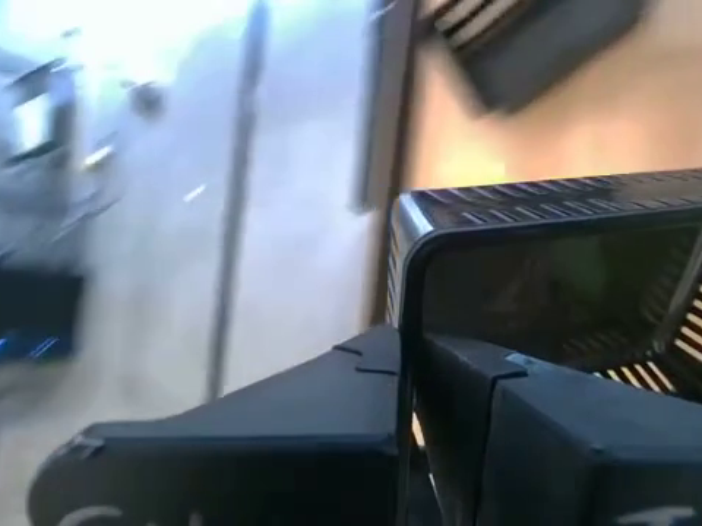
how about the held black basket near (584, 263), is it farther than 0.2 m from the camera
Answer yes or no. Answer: no
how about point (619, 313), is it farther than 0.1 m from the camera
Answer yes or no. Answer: yes
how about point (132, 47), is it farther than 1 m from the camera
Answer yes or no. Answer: yes
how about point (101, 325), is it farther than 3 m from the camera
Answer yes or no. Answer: no
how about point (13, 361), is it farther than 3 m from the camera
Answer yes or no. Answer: no
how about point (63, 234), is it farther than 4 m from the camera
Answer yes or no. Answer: no
